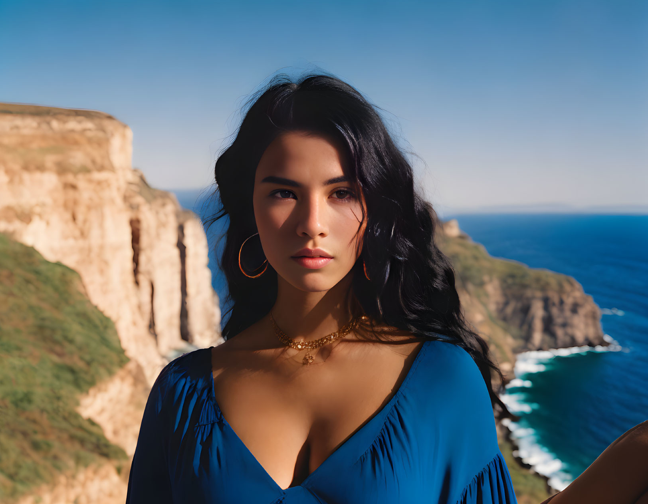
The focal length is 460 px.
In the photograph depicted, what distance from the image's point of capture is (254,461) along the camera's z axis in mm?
1376

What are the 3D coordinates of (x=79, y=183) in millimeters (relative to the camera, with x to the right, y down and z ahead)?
(-6173, -1731, 11571)

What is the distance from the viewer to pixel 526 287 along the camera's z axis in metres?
45.2

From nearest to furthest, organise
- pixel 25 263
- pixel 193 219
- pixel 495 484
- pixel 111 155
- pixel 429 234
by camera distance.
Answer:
pixel 495 484 < pixel 429 234 < pixel 25 263 < pixel 111 155 < pixel 193 219

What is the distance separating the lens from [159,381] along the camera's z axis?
1.70m

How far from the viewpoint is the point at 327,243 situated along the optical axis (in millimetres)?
1375

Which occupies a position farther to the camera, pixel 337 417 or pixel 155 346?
pixel 155 346

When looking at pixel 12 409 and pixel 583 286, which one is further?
pixel 583 286

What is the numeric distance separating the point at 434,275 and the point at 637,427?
747mm

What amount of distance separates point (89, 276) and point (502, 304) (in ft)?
136

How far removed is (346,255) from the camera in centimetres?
143

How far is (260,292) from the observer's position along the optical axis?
1.92m

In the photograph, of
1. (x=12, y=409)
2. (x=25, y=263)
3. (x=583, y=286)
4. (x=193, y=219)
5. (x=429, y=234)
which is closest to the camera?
(x=429, y=234)

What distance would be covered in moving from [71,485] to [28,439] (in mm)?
1012

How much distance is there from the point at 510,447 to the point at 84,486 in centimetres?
2819

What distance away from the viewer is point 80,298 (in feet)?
34.9

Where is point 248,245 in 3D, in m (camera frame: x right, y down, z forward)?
(-0.29, -0.03, 1.79)

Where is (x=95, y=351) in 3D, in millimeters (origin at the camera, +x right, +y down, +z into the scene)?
(-4640, 2019, 9298)

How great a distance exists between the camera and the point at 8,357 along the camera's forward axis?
7509mm

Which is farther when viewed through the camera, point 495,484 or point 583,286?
point 583,286

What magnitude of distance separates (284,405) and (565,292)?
48.0 meters

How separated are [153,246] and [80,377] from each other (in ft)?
27.7

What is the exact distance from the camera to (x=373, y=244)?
1505mm
